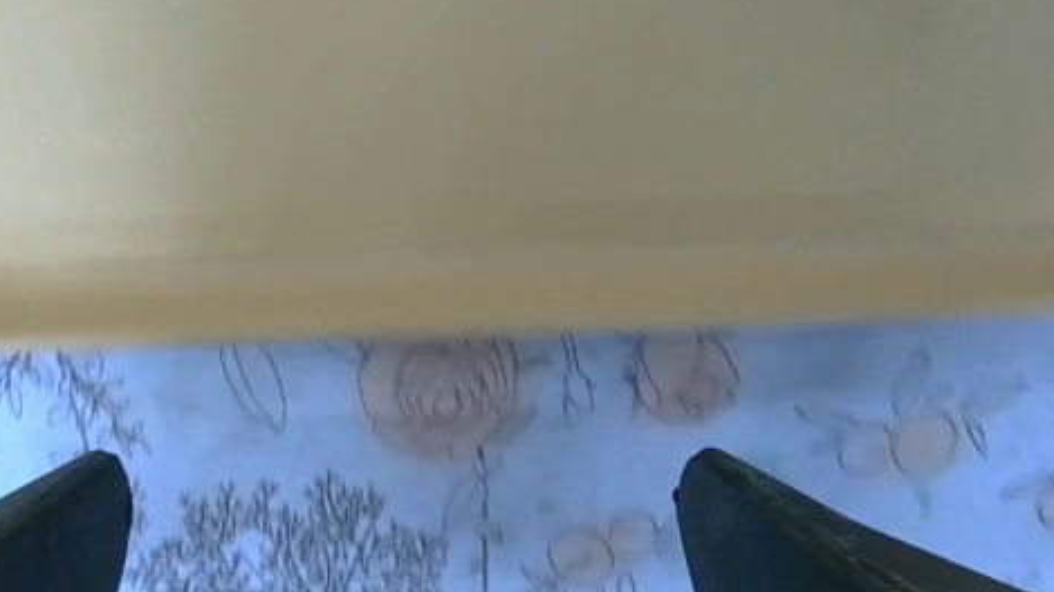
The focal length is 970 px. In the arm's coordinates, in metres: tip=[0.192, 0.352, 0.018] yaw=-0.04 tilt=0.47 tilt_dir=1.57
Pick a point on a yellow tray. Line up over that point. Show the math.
Yellow tray: at (164, 72)
Spot straight below the gripper: (405, 427)
Gap right in the image: about -0.033 m
Gap up in the image: about 0.059 m
Image right, in the arm's axes = (cos(yaw), sin(yaw)) = (cos(-0.04), sin(-0.04)) = (0.999, -0.040)
Image up, in the arm's axes = (-sin(yaw), cos(yaw)) = (0.040, 0.999)
Move = gap right * image right + gap up * image up = -0.033 * (0.999, -0.040) + 0.059 * (0.040, 0.999) = (-0.031, 0.060) m
Target = tip + move = (0.192, 0.352) + (-0.031, 0.060) = (0.161, 0.412) m
Distance to move = sqrt((-0.031)^2 + 0.060^2) = 0.068 m
Already lined up (within 0.02 m)? 0.068 >= 0.02, so no
